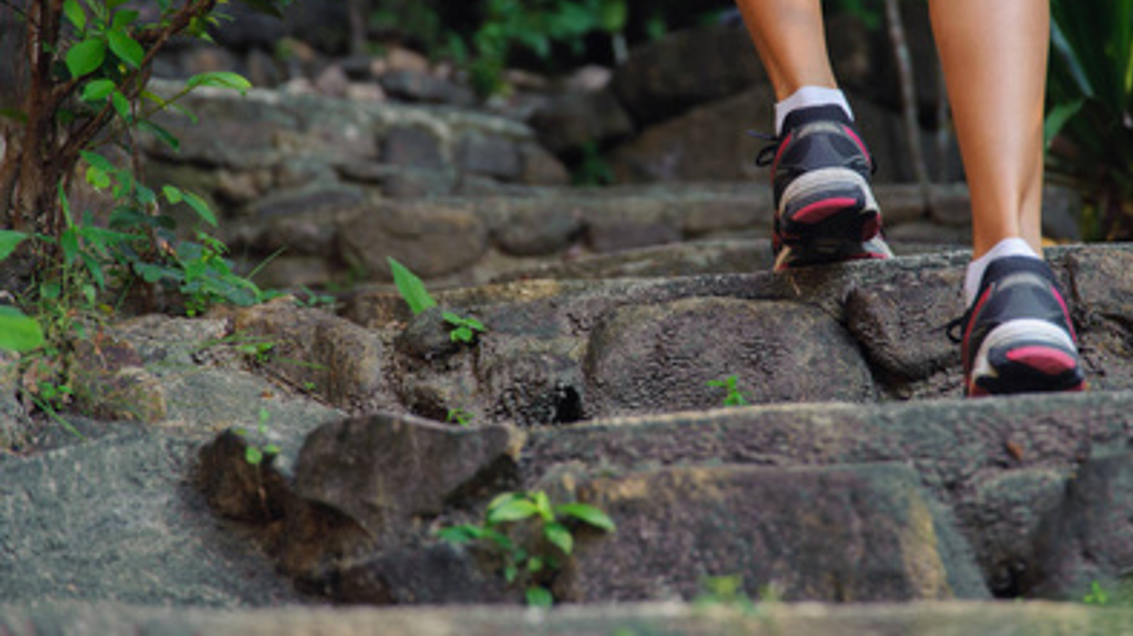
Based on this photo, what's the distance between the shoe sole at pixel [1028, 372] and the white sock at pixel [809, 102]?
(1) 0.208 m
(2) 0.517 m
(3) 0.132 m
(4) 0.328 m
4
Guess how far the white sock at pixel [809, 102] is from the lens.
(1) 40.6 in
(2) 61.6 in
2
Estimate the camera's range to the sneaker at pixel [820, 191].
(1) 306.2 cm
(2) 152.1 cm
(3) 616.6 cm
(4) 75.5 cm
2
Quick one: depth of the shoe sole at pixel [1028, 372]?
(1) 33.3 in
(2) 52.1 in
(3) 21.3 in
2
